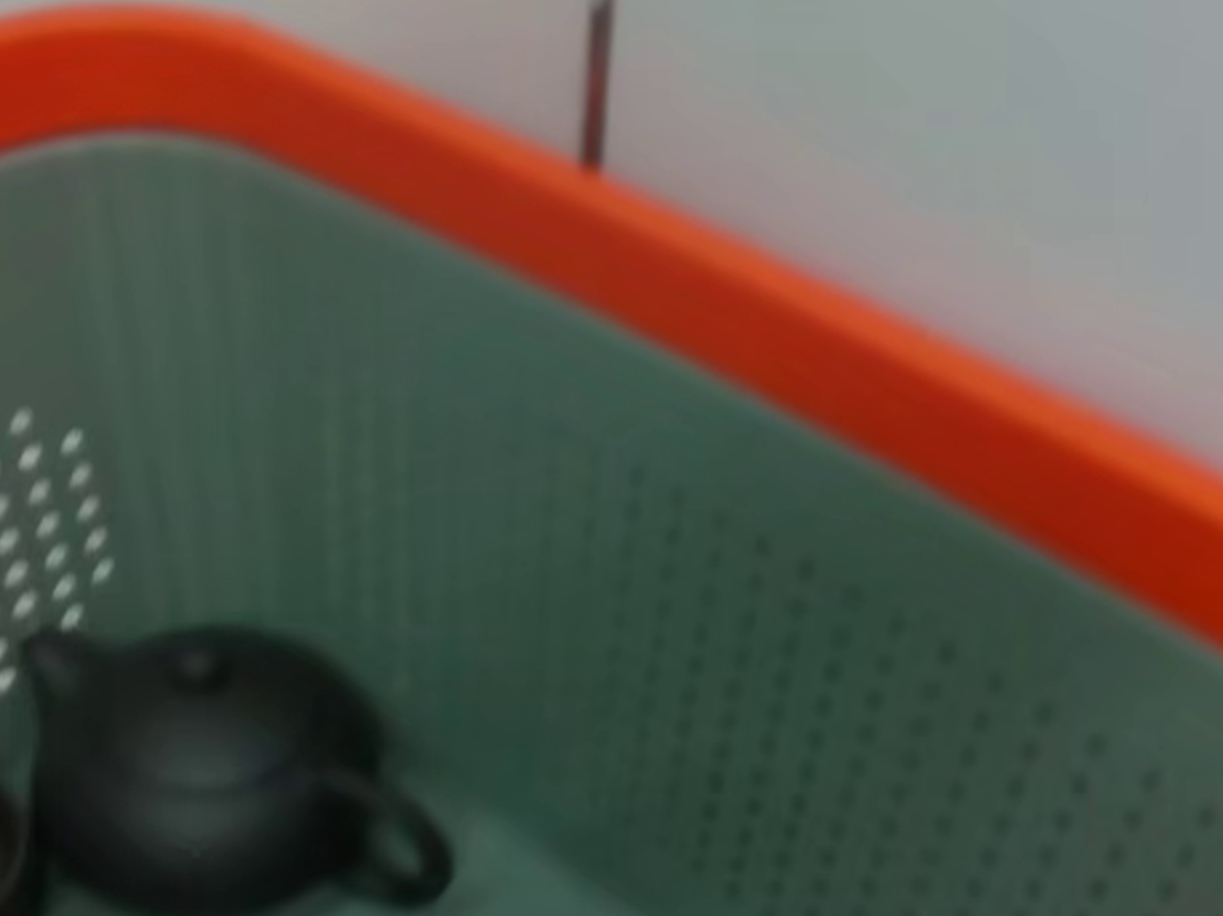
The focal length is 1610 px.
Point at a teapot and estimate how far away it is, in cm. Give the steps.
Position in the image: (206, 786)
Endpoints: (32, 777), (377, 771)
Size in pixels = √((377 - 32)² + (777 - 771)²) = 345 px
Real size ≈ 7.9 cm
Distance = focal length × real size / size in pixels = 1610 × 7.9 / 345 = 36.9 cm
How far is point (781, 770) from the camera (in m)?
0.335
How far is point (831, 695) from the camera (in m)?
0.314
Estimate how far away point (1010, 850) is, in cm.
30.2
